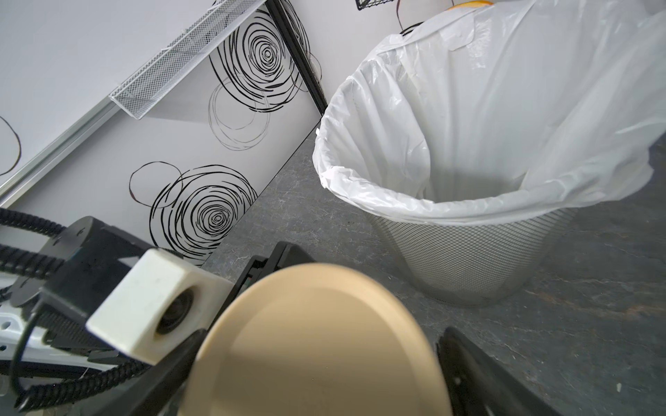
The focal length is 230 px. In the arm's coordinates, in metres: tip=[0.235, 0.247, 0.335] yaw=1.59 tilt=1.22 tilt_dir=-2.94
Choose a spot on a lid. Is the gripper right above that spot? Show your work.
Lid: pixel (317, 342)
Where the gripper would land: (327, 339)
Gap right in the image ≈ 0.006 m (as if seen from straight overhead; perspective puts the point's pixel left of the landing spot)
Gap up in the image ≈ -0.005 m
Image right, in the arm's axes = (cos(yaw), sin(yaw)) = (cos(1.59), sin(1.59)) = (-0.019, 1.000)
Image up, in the arm's axes = (-sin(yaw), cos(yaw)) = (-1.000, -0.019)
Move = gap right × image right + gap up × image up = 0.006 × (-0.019, 1.000) + (-0.005) × (-1.000, -0.019) = (0.005, 0.006) m
New position = tip + move = (0.235, 0.247) + (0.005, 0.006) = (0.240, 0.253) m
Distance to move = √(0.005² + 0.006²) = 0.008 m
Lined up (within 0.02 m)? 0.008 < 0.02, so yes
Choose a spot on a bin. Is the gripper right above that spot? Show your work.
Bin: pixel (468, 259)
Where the gripper would land: (327, 339)
Gap right in the image ≈ 0.082 m
Gap up in the image ≈ 0.086 m
Image right, in the arm's axes = (cos(yaw), sin(yaw)) = (cos(1.59), sin(1.59)) = (-0.019, 1.000)
Image up, in the arm's axes = (-sin(yaw), cos(yaw)) = (-1.000, -0.019)
Move = gap right × image right + gap up × image up = 0.082 × (-0.019, 1.000) + 0.086 × (-1.000, -0.019) = (-0.088, 0.080) m
New position = tip + move = (0.235, 0.247) + (-0.088, 0.080) = (0.147, 0.327) m
Distance to move = √((-0.088)² + 0.080²) = 0.119 m
Lined up (within 0.02 m)? 0.119 ≥ 0.02, so no
